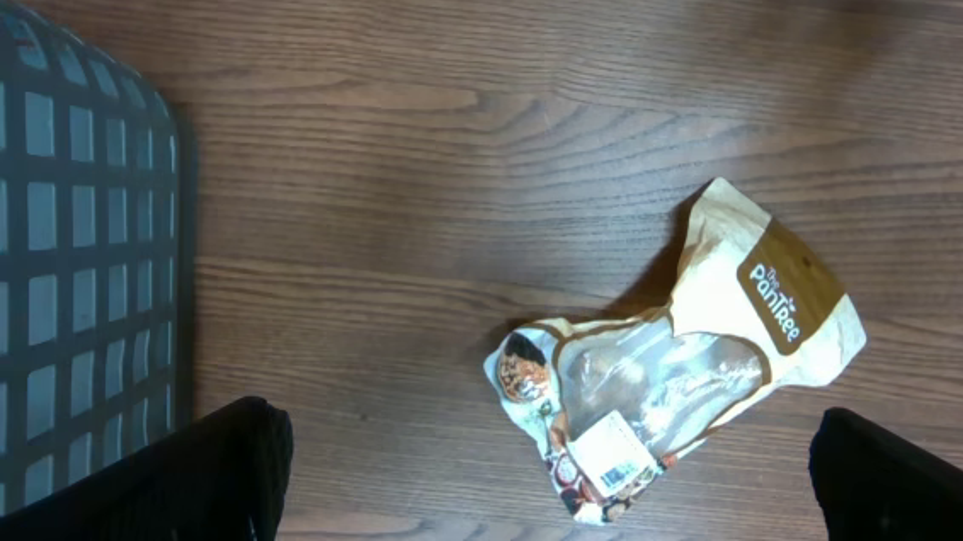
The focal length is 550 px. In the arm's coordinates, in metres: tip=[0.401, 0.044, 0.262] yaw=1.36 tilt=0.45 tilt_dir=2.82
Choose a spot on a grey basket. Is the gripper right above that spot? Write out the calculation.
Grey basket: at (96, 262)
Going straight down, the gripper lands at: (522, 283)
Offset right in the picture: about -0.188 m
Offset up in the picture: about 0.018 m
Picture right, in the arm's axes = (cos(yaw), sin(yaw)) = (cos(1.36), sin(1.36)) = (0.209, 0.978)
Picture up, in the arm's axes = (-sin(yaw), cos(yaw)) = (-0.978, 0.209)
Move = offset right * picture right + offset up * picture up = -0.188 * (0.209, 0.978) + 0.018 * (-0.978, 0.209) = (-0.057, -0.180) m
New position = tip + move = (0.401, 0.044) + (-0.057, -0.180) = (0.344, -0.136) m
Length of the move = sqrt((-0.057)^2 + (-0.180)^2) = 0.189 m
Lined up (within 0.02 m)? 0.189 >= 0.02, so no
